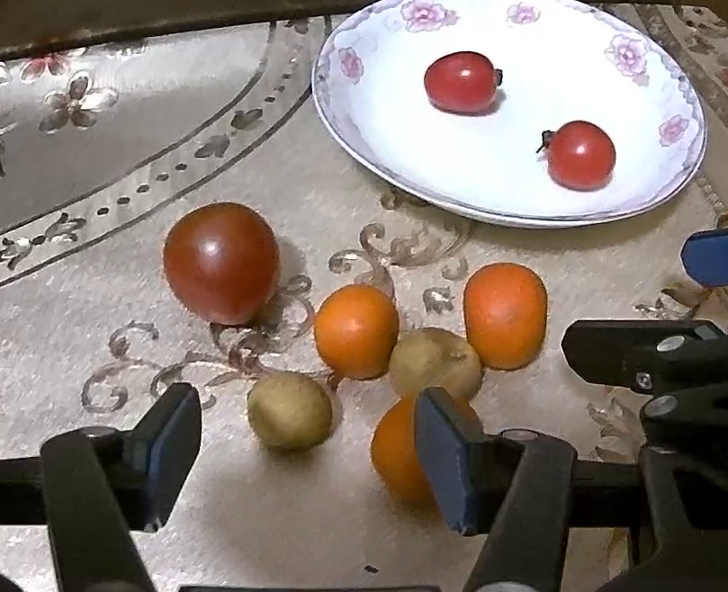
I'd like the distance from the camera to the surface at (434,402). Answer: About 133 mm.
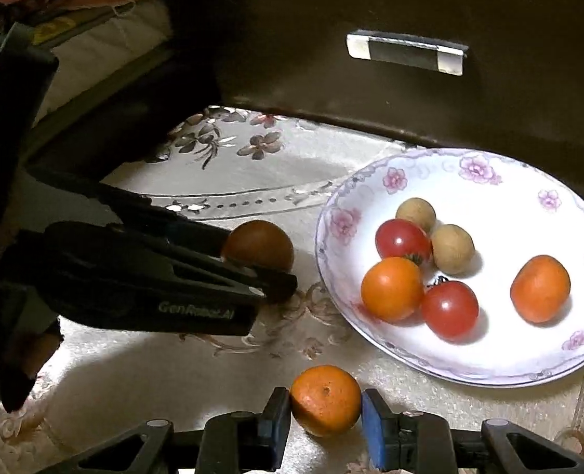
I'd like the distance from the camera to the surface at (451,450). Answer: About 66 mm.
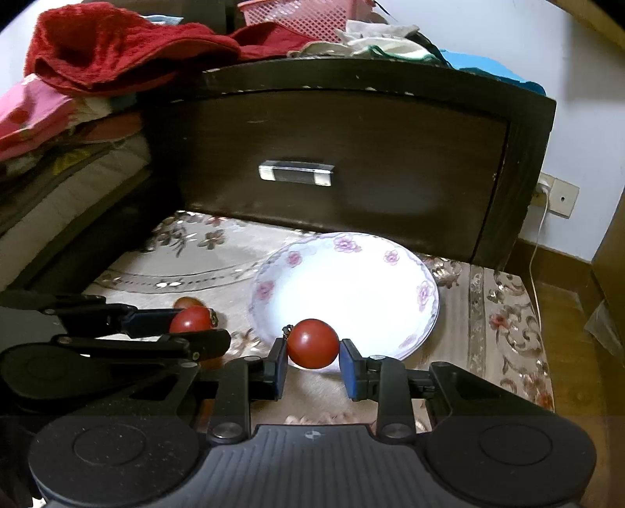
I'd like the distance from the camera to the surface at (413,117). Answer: About 241 mm.
